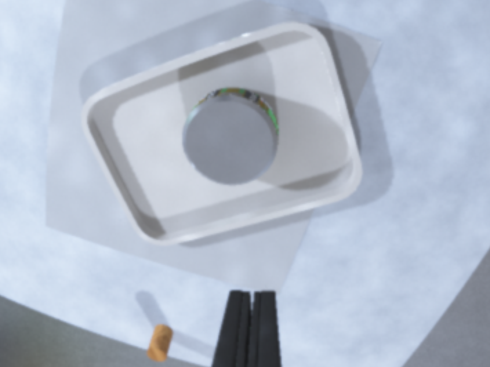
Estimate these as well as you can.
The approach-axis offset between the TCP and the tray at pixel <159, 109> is 11 inches.
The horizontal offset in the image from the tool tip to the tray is 4 inches left.
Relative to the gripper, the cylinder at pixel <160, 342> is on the left.
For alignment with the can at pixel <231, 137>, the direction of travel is left.
